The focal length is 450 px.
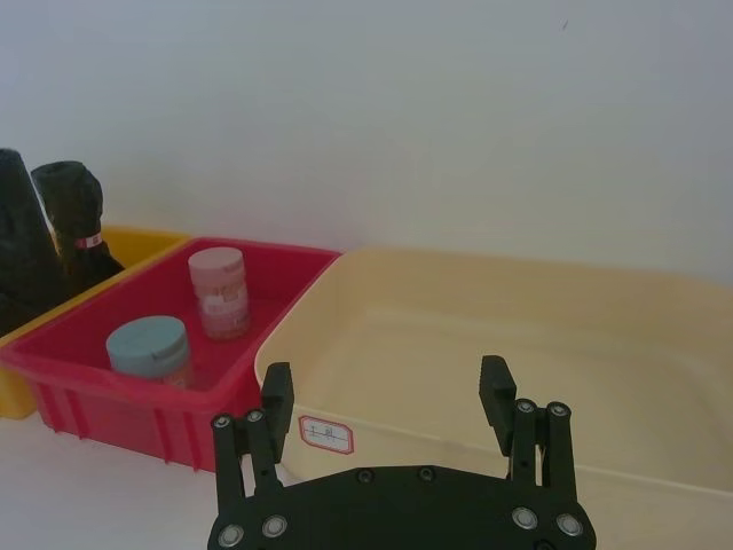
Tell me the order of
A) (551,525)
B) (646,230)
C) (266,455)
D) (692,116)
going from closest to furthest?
(551,525)
(266,455)
(692,116)
(646,230)

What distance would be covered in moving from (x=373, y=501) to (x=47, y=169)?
0.458 meters

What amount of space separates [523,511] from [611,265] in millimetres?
379

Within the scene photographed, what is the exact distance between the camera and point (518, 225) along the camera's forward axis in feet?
1.410

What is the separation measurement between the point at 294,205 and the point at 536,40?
0.896 ft

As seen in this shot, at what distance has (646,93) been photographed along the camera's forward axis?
1.137ft

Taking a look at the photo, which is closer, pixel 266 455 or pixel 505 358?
pixel 266 455

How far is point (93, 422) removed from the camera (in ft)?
1.037

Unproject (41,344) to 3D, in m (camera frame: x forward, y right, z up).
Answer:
(0.330, -0.242, -0.051)

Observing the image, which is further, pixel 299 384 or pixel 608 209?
pixel 608 209

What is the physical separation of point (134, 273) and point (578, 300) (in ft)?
1.397

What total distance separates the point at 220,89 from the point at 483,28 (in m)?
0.258

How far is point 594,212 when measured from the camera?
40.3 centimetres

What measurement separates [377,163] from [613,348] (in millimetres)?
285

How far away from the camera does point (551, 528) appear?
95mm

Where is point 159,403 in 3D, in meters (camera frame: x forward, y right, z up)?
(0.272, -0.127, -0.078)

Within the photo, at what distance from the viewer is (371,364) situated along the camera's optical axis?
0.410 meters

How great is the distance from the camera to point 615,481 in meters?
0.185

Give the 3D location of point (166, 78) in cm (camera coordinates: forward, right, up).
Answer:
(45.8, -20.7, 20.2)

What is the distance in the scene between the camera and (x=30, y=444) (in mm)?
326

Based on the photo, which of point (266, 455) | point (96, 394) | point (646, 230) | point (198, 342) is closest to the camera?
point (266, 455)

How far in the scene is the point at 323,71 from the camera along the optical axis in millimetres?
414

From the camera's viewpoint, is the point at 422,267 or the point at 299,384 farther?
the point at 422,267
